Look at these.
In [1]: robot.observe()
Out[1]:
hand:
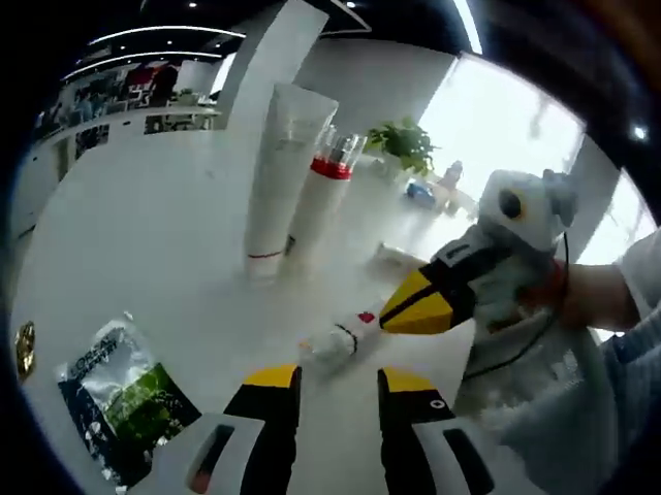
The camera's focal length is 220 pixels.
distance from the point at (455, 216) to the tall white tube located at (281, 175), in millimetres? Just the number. 1054
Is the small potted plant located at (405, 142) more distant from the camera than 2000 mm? no
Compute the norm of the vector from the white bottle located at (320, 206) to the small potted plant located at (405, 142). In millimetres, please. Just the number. 952
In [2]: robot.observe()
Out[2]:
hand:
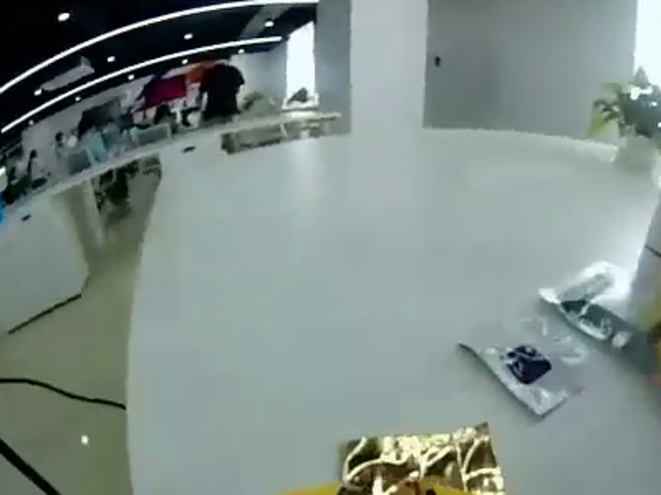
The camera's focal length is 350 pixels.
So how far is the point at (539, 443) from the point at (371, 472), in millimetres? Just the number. 74
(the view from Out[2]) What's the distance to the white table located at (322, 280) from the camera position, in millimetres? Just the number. 255
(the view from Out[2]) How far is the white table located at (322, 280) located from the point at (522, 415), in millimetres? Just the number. 165
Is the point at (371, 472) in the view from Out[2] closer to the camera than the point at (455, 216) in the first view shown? yes
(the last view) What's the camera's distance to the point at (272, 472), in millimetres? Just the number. 121
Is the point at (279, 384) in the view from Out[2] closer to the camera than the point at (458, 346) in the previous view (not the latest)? yes
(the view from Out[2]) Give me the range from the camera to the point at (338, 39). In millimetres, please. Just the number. 2450
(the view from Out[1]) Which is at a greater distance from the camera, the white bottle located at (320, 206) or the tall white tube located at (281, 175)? white bottle
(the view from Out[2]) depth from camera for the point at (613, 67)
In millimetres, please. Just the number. 1567
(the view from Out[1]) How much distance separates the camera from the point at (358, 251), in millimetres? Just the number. 346
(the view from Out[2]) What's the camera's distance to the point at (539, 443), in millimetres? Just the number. 112
